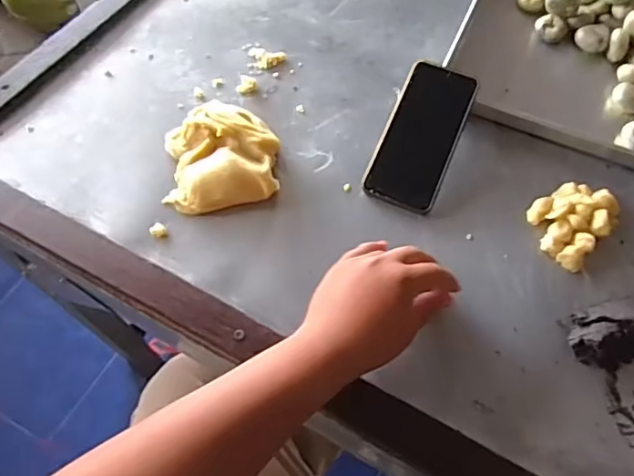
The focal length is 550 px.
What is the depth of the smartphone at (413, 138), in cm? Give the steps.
Edge pixels: (447, 67), (392, 205)
Real size parallel to the image plane: about 16.0 cm
Apparent size = sqrt((447 - 392)^2 + (205 - 67)^2) = 149 px
Distance = focal length * real size / apparent size = 550 * 16.0 / 149 = 59.1 cm
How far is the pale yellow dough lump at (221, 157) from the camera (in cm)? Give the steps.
Edge pixels: (164, 148), (280, 148)
Real size parallel to the image plane: about 12.2 cm
Apparent size = 280 - 164 = 116 px
Distance = focal length * real size / apparent size = 550 * 12.2 / 116 = 57.8 cm
